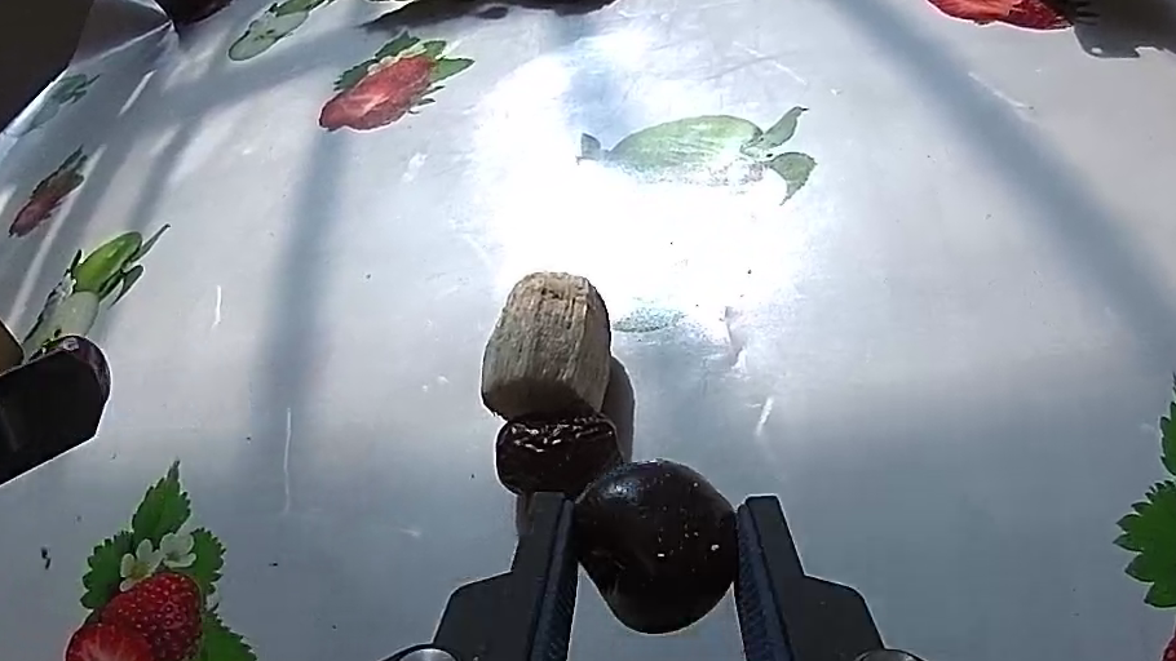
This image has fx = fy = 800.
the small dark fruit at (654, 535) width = 2.4 cm
